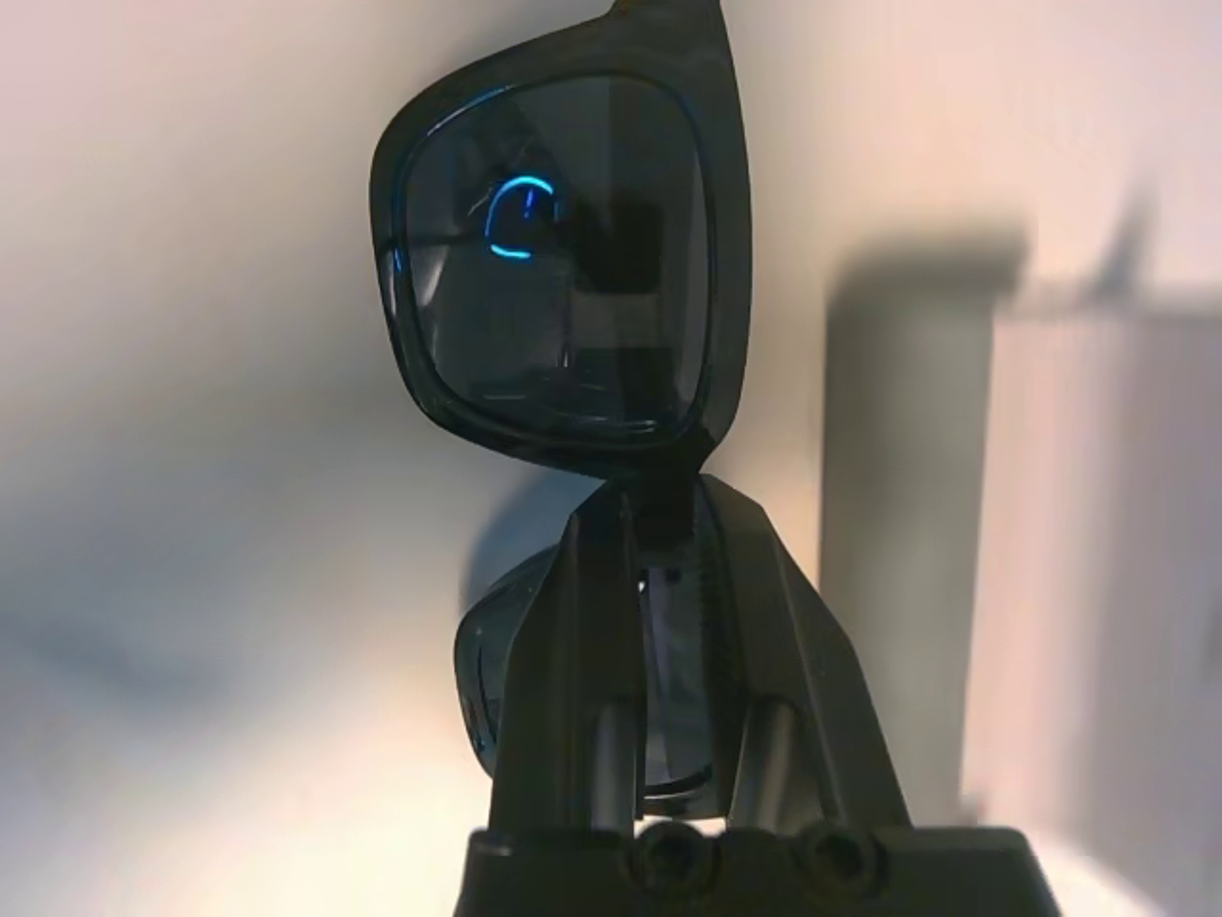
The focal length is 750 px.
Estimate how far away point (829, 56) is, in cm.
15.6
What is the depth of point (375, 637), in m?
0.154
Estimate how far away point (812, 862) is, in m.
0.060
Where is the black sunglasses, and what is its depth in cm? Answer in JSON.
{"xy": [564, 266], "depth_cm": 11.5}
